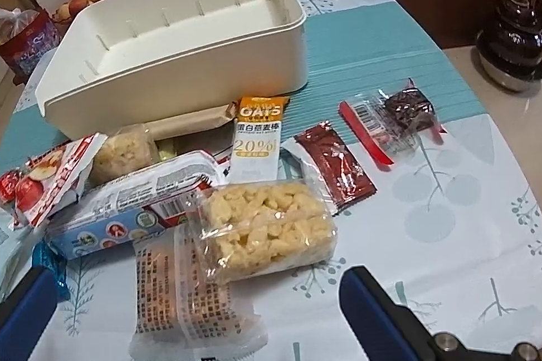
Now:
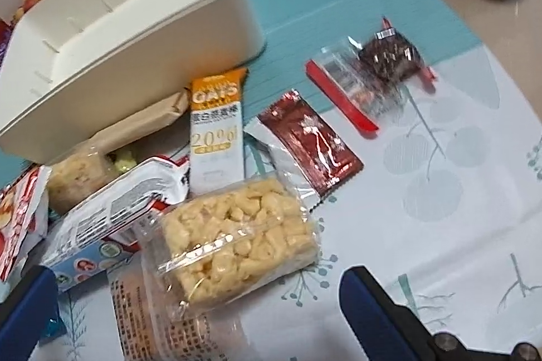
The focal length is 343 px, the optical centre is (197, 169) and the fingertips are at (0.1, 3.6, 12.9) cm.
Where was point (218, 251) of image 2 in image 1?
[254, 228]
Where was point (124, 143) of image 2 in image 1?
[172, 135]
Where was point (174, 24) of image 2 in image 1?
[236, 46]
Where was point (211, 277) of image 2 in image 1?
[246, 248]
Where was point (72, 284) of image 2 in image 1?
[96, 248]
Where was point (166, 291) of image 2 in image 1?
[203, 254]
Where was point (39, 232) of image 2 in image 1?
[77, 192]
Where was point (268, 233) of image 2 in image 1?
[296, 223]
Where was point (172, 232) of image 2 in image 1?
[217, 206]
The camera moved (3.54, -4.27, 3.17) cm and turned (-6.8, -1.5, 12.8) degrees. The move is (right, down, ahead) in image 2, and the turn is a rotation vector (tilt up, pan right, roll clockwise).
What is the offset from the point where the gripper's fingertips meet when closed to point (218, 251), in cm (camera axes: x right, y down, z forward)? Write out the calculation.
Same point in image 1: (254, 228)
Lens distortion: small
Without the rotation = (254, 228) rotated by (6.8, 1.5, -12.8) degrees = (270, 172)
Parallax in y = 172 − 251 = -79 px
Pixels from centre = 172 − 169 = 3 px
Depth = (focal length × move down − pixels from centre × move ahead) / parallax = (343 × (-4.27) − 3 × 3.17) / (-79) = (-1464.61 − 9.51) / (-79) = -1474.12 / (-79) = 18.7 cm
Right of the camera ≈ 1.1 cm
Down from the camera ≈ 4.6 cm
From the fingertips = (right, down, depth) − fingertips = (1.1, 4.6, 18.7) − (0.1, 3.6, 12.9) = (1.0, 1.0, 5.8) cm
Would closing now pinch that exact spot? no
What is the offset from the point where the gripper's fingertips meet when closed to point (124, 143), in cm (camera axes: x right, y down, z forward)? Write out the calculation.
Same point in image 1: (172, 135)
Lens distortion: small
Without the rotation = (172, 135) rotated by (6.8, 1.5, -12.8) degrees = (169, 99)
Parallax in x = 169 − 124 = 45 px
Pixels from centre = 169 − 197 = -28 px
Depth = (focal length × move right − pixels from centre × move ahead) / parallax = (343 × 3.54 − (-28) × 3.17) / 45 = (1214.22 − (-88.76)) / 45 = 1302.98 / 45 = 29.0 cm
Right of the camera ≈ -6.3 cm
Down from the camera ≈ -2.2 cm
From the fingertips = (right, down, depth) − fingertips = (-6.3, -2.2, 29.0) − (0.1, 3.6, 12.9) = (-6.4, -5.8, 16.1) cm
Would closing now pinch that exact spot? no
